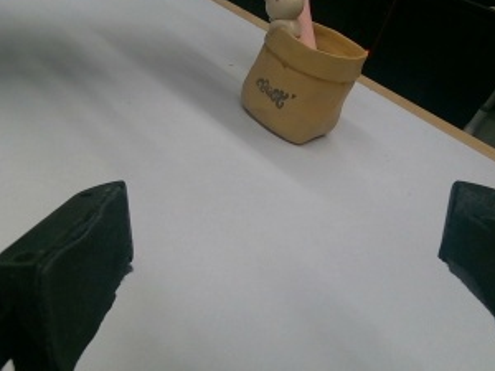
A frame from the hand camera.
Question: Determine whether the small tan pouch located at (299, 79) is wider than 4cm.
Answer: yes

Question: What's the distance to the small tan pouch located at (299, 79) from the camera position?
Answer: 0.260m

